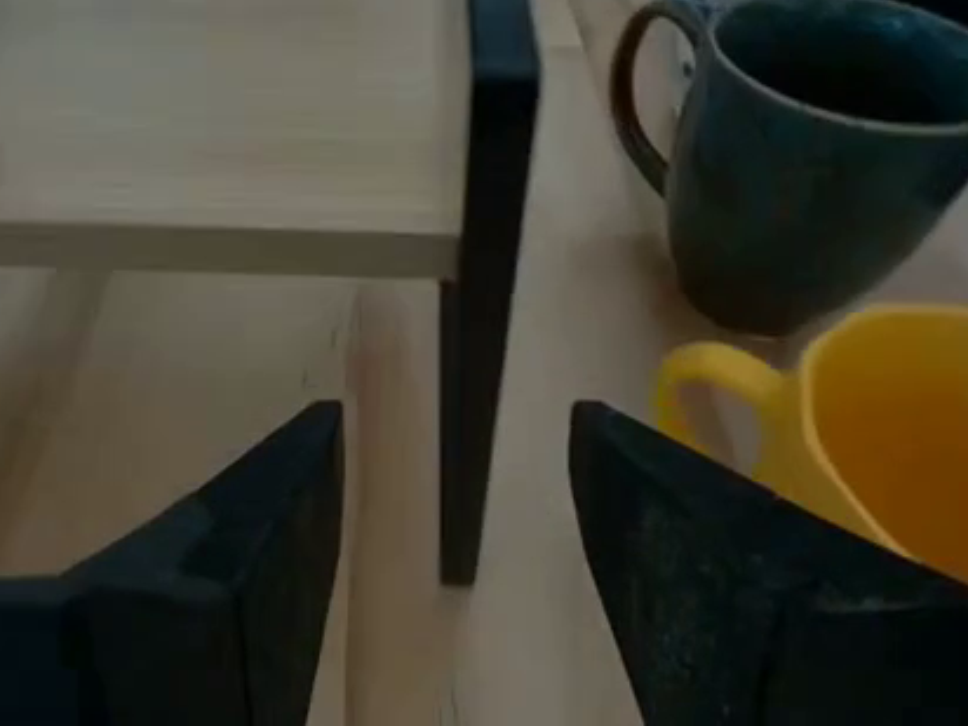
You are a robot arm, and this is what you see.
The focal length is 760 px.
With the gripper as reference, the yellow-orange ceramic mug @ <955, 431> sits to the right.
I can touch the green mug @ <788, 111> with my fingertips by moving 0.110 m to the right, 0.033 m up and 0.147 m forward.
